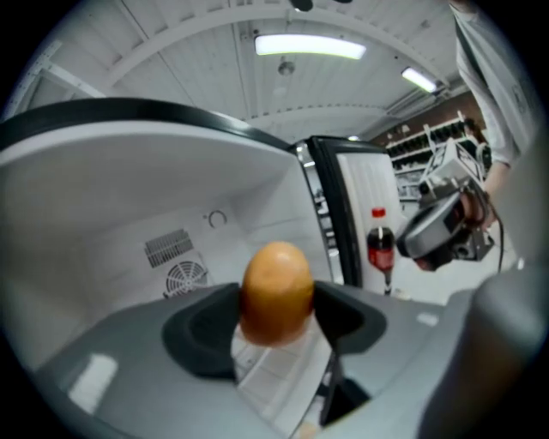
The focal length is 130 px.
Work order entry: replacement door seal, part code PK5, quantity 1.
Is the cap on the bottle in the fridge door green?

No, the cap is red.

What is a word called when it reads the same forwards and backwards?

A word that reads the same in both directions is called a palindrome.

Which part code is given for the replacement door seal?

PK5

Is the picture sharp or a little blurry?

A little blurry.

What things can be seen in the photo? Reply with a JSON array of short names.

["round orange item", "gripper", "open fridge", "bottle with red cap", "ceiling lights", "shelves", "person's arm"]

How far into the scene is point (334, 216), counting from the camera?

22.0 centimetres

Seen from the camera, which is farther off, point (334, 241) or the orange fruit near (277, 291)?

Point (334, 241)

